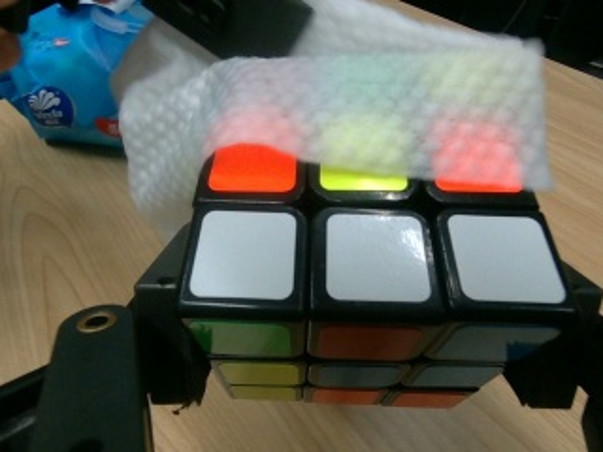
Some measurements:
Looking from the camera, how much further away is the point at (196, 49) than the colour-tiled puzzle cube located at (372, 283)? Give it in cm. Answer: 4.3 centimetres
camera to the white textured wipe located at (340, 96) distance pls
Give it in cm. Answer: 9.3 centimetres
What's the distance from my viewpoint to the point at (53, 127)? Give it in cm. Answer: 25.8 centimetres
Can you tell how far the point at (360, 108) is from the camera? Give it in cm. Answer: 9.2 centimetres
